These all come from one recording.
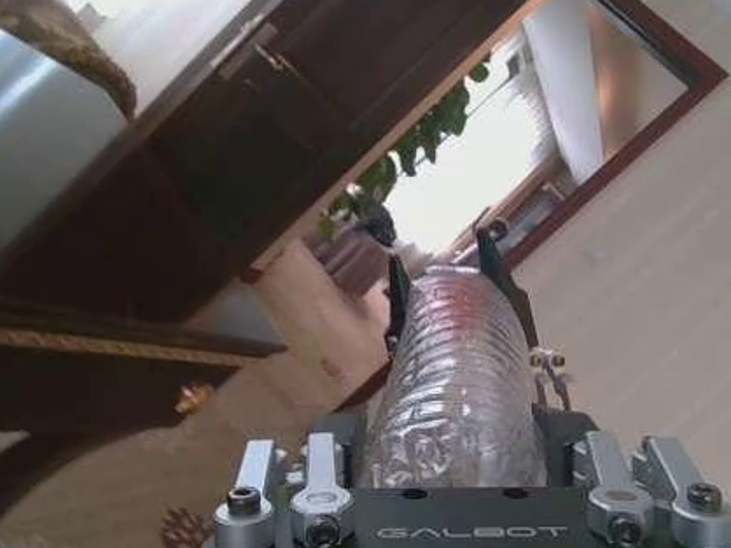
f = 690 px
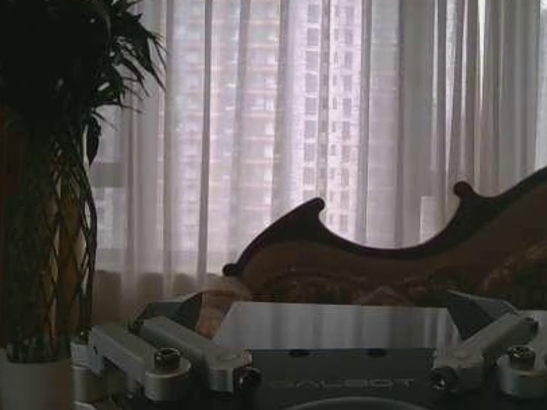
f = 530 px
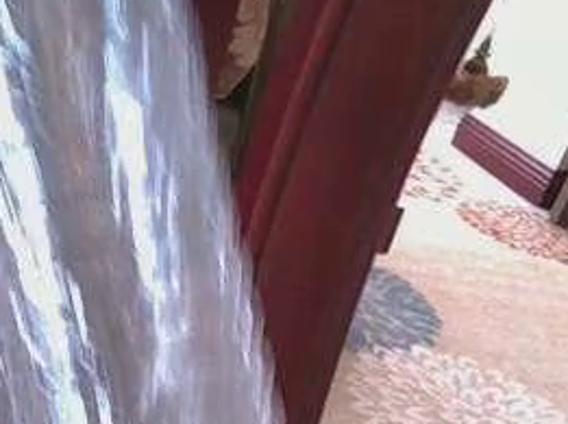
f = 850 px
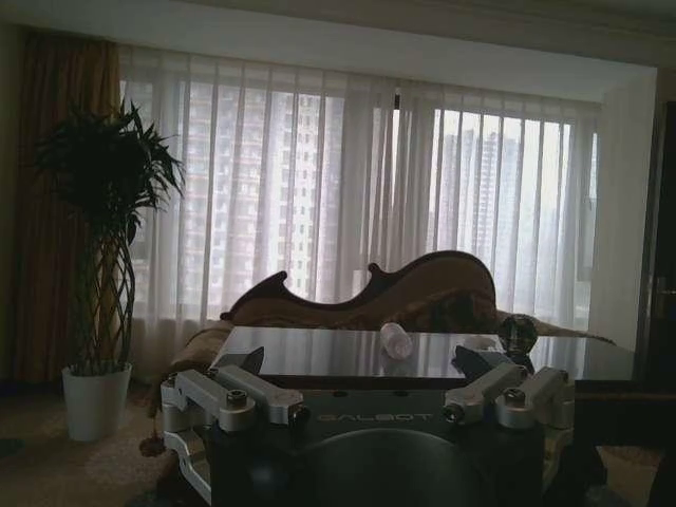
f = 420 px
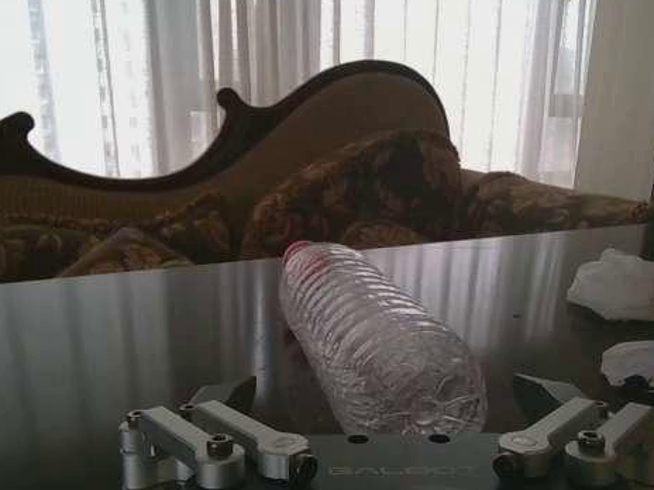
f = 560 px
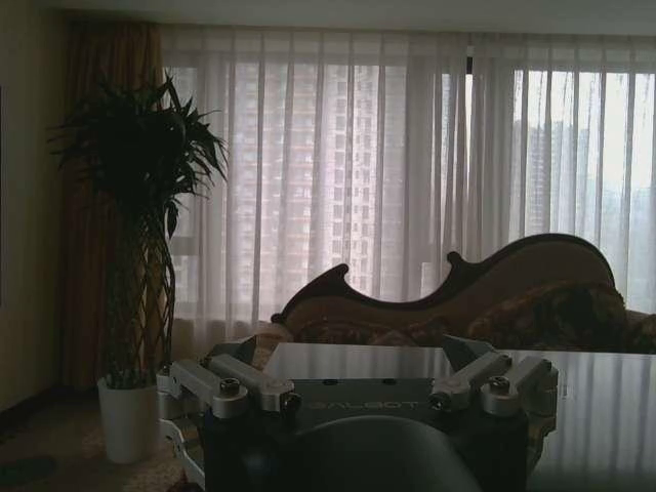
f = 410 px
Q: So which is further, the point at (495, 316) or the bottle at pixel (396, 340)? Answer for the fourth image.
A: The point at (495, 316) is deeper.
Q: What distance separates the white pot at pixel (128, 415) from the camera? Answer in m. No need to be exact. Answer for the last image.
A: It's roughly 1.7 meters from the lens.
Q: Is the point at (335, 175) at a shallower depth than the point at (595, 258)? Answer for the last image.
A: no
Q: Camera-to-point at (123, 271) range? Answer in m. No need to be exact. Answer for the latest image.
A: Roughly 1.9 meters.
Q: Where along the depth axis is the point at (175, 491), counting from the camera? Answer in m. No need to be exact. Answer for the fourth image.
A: It's roughly 1.5 meters from the lens.
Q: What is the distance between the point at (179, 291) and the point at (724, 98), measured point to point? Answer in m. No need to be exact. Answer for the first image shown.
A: That's roughly 2.3 meters.
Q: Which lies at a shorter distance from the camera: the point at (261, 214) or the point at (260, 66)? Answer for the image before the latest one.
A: The point at (261, 214).
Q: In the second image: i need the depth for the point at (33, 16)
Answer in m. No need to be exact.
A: It's about 1.7 meters away.
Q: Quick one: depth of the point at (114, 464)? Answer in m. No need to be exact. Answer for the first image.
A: 1.7 meters, roughly.
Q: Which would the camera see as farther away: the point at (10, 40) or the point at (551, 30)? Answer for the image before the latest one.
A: The point at (551, 30) is further.
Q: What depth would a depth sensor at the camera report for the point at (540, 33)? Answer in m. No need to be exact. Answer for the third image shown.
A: I'd estimate 2.2 meters.
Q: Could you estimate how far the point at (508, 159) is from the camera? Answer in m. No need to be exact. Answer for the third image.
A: I'd estimate 2.2 meters.
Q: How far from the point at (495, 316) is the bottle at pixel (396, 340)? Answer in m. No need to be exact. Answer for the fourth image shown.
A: My estimate is 1.6 meters.
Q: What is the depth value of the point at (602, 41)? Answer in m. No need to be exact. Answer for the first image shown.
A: 2.7 meters from the camera.
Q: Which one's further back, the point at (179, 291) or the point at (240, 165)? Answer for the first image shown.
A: the point at (240, 165)
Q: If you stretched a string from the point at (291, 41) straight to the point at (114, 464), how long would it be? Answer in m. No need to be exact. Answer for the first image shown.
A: Somewhere around 1.4 meters.
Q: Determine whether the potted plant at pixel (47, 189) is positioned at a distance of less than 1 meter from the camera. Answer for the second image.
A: no
